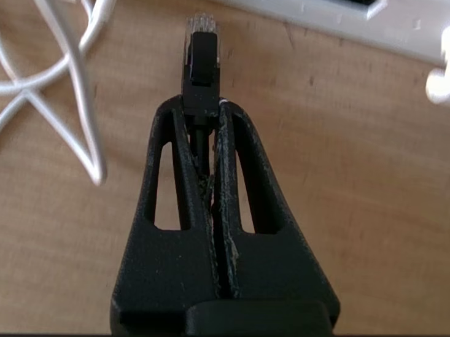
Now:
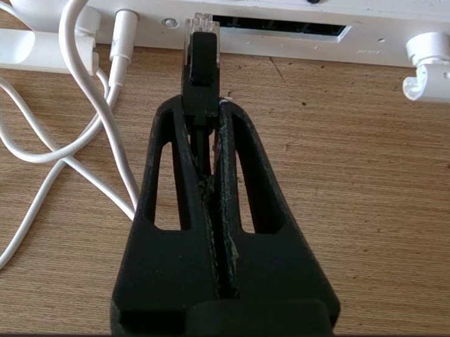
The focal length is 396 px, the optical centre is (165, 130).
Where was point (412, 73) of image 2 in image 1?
[440, 71]
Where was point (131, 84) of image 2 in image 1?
[120, 22]
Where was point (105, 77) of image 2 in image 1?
[90, 7]
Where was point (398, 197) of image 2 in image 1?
[390, 204]
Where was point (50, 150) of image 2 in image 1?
[11, 81]
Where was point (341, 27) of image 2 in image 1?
[374, 1]
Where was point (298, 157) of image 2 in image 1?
[292, 140]
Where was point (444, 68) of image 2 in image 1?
out of view
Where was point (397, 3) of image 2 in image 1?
out of view
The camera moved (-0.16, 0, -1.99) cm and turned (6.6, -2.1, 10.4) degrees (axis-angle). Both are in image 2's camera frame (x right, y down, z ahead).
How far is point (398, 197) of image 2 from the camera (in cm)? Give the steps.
Match in image 1: (390, 204)
Lens distortion: small
Without the rotation = (390, 204) rotated by (-6.6, 2.1, -10.4) degrees = (429, 209)
Parallax in x = 429 − 398 = 31 px
Pixels from centre = 429 − 165 = 264 px
Depth = (focal length × move right − pixels from centre × move ahead) / parallax = (396 × (-0.16) − 264 × (-1.99)) / 31 = (-63.36 − (-525.36)) / 31 = 462 / 31 = 14.9 cm
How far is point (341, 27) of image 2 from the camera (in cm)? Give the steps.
Match in image 1: (374, 1)
Lens distortion: small
Without the rotation = (374, 1) rotated by (-6.6, 2.1, -10.4) degrees = (363, 12)
Parallax in x = 363 − 341 = 22 px
Pixels from centre = 363 − 165 = 198 px
Depth = (focal length × move right − pixels from centre × move ahead) / parallax = (396 × (-0.16) − 198 × (-1.99)) / 22 = (-63.36 − (-394.02)) / 22 = 330.66 / 22 = 15.0 cm
